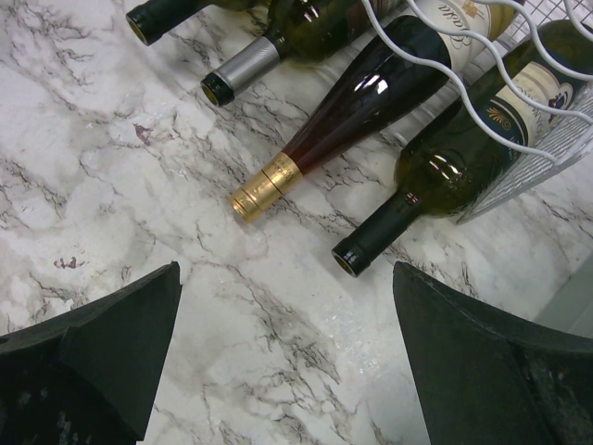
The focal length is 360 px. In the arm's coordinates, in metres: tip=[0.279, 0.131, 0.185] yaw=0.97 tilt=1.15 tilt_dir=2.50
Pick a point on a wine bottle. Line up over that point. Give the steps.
Wine bottle: pixel (451, 162)
Going straight down, the gripper lands at: (278, 302)
Offset right in the image ≈ 0.132 m
Offset up in the image ≈ 0.099 m
Image right, in the arm's axes = (cos(yaw), sin(yaw)) = (cos(0.97), sin(0.97)) = (0.565, 0.825)
Image up, in the arm's axes = (-sin(yaw), cos(yaw)) = (-0.825, 0.565)
Move = offset right × image right + offset up × image up = 0.132 × (0.565, 0.825) + 0.099 × (-0.825, 0.565) = (-0.007, 0.165) m
New position = tip + move = (0.279, 0.131) + (-0.007, 0.165) = (0.272, 0.296) m
Distance to move = √((-0.007)² + 0.165²) = 0.165 m
Lined up to begin with (within 0.02 m)? 0.165 ≥ 0.02, so no
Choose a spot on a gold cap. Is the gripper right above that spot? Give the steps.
Gold cap: pixel (274, 180)
Going straight down, the gripper lands at: (278, 302)
Offset right in the image ≈ -0.004 m
Offset up in the image ≈ 0.096 m
Image right, in the arm's axes = (cos(yaw), sin(yaw)) = (cos(0.97), sin(0.97)) = (0.565, 0.825)
Image up, in the arm's axes = (-sin(yaw), cos(yaw)) = (-0.825, 0.565)
Move = offset right × image right + offset up × image up = -0.004 × (0.565, 0.825) + 0.096 × (-0.825, 0.565) = (-0.081, 0.051) m
New position = tip + move = (0.279, 0.131) + (-0.081, 0.051) = (0.198, 0.182) m
Distance to move = √((-0.081)² + 0.051²) = 0.096 m
Lined up (within 0.02 m)? 0.096 ≥ 0.02, so no
